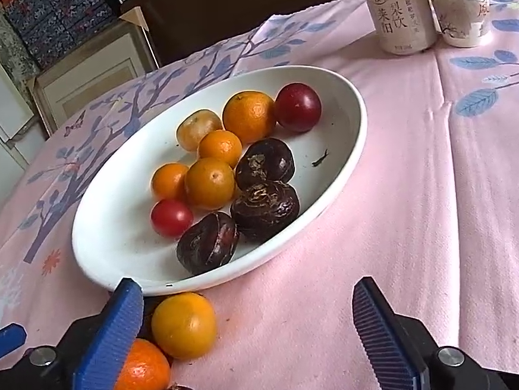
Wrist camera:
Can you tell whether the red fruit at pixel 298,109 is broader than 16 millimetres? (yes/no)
Yes
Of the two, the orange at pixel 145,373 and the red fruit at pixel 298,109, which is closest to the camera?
The orange
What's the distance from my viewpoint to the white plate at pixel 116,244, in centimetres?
28.3 centimetres
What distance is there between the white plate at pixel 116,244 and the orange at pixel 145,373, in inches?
5.5 inches
